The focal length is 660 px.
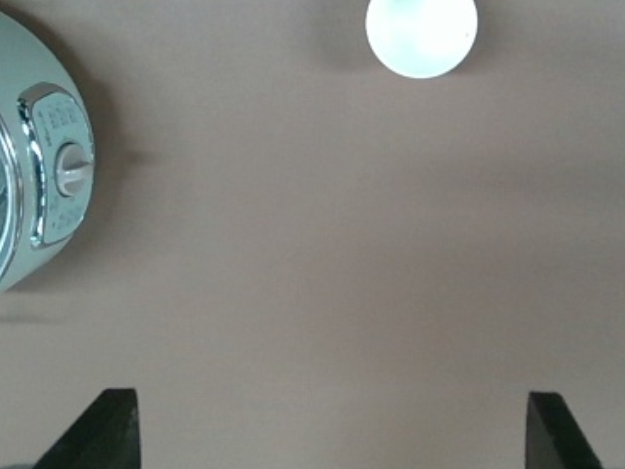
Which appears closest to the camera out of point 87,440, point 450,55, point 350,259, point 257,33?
point 87,440

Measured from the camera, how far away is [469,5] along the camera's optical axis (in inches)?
17.31

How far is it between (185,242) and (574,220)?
349 mm

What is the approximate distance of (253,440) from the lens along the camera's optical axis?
67.5 cm

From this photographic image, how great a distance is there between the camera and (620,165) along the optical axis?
21.44 inches

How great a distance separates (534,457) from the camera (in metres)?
0.142

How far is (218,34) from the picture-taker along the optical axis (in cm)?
54.4

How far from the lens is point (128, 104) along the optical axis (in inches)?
22.53

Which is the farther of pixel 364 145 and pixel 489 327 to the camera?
pixel 489 327

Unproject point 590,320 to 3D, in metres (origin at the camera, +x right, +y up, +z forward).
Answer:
(0.257, -0.080, 0.595)

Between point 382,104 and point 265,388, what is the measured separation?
0.296m

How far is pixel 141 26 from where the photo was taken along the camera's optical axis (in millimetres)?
548

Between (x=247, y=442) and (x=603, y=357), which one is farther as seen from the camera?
(x=247, y=442)

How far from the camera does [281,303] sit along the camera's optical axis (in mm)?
621

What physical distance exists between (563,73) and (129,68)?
364 millimetres

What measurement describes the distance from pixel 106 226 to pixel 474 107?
0.344 metres

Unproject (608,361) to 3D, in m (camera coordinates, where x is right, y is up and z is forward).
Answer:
(0.280, -0.120, 0.607)

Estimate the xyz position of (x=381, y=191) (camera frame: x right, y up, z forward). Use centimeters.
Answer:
(6.1, 3.8, 57.5)

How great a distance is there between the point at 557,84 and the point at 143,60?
1.145ft

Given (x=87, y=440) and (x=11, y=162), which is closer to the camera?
(x=87, y=440)

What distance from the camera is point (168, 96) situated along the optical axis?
1.856ft

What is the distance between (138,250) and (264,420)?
8.11 inches

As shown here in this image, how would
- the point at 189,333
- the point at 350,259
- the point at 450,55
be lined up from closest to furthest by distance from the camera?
the point at 450,55
the point at 350,259
the point at 189,333
